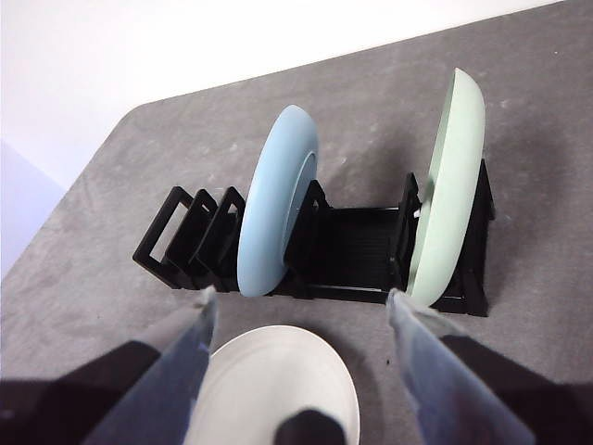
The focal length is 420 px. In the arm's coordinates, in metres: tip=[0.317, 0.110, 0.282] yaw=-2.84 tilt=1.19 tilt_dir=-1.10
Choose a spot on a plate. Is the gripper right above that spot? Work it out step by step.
Plate: at (274, 373)
Spot straight below the gripper: below the image
Error right in the image ≈ -0.136 m
Error up in the image ≈ 0.111 m
Image right, in the arm's axes = (cos(yaw), sin(yaw)) = (cos(-2.84), sin(-2.84)) = (-0.955, -0.297)
Image up, in the arm's axes = (-sin(yaw), cos(yaw)) = (0.297, -0.955)
Move = error right × image right + error up × image up = -0.136 × (-0.955, -0.297) + 0.111 × (0.297, -0.955) = (0.163, -0.066) m
New position = tip + move = (0.317, 0.110) + (0.163, -0.066) = (0.480, 0.044) m
Distance to move = √(0.163² + (-0.066)²) = 0.176 m
Lined up (within 0.02 m)? 0.176 ≥ 0.02, so no
